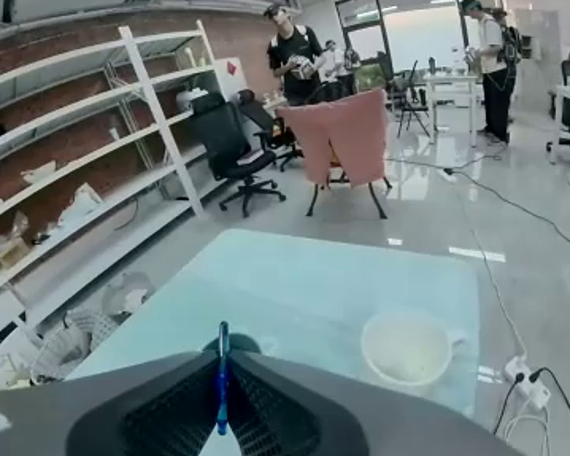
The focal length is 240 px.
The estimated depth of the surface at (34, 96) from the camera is 128cm.
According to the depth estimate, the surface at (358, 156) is 151cm from the camera.
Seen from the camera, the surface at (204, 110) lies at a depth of 218cm.
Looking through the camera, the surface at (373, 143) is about 146cm away.
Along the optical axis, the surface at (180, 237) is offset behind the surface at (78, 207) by 62cm.
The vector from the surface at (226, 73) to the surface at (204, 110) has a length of 89cm.
